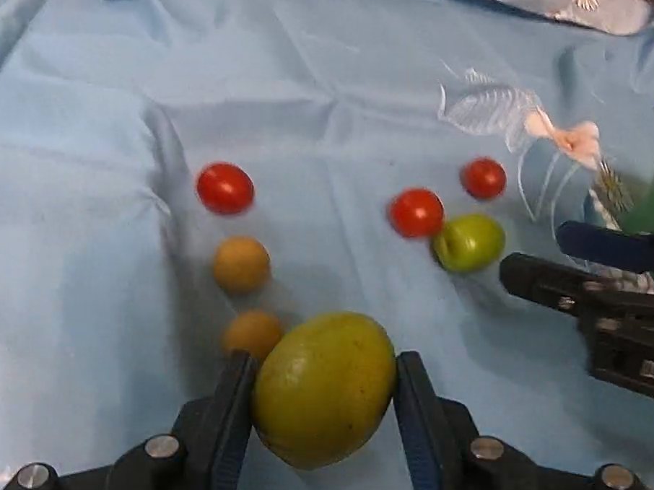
In the camera image, which way does the gripper travel when it goes straight from the green fruit at (471, 241) over to the red tomato at (222, 185): right or left?
Left.

If a fog effect that thickens with distance were added to this image, which of the red tomato at (222, 185) or the yellow-green fruit at (323, 391) would stay more clearly visible?
The yellow-green fruit.

To drag a cursor across this photo from the green fruit at (471, 241) to the red tomato at (222, 185), which way would you move the mouse, right or left?
Left.

Compared with the yellow-green fruit at (323, 391), does the red tomato at (222, 185) need the focus ring turned more toward minimum focus?
No.

